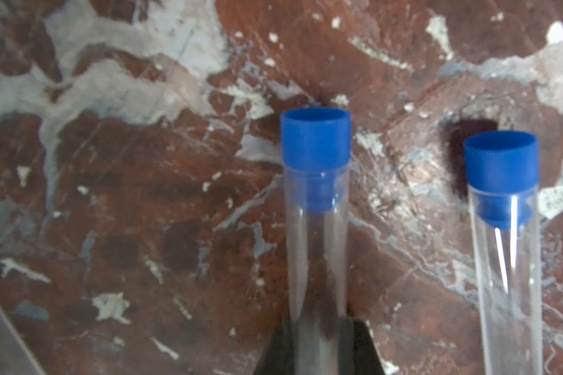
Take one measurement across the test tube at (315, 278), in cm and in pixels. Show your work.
Real span ≈ 1.6 cm
Endpoints: (289, 278), (346, 278)
Span in pixels = 346 − 289 = 57 px
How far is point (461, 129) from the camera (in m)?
0.086
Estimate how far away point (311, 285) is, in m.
0.092
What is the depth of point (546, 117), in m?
0.087
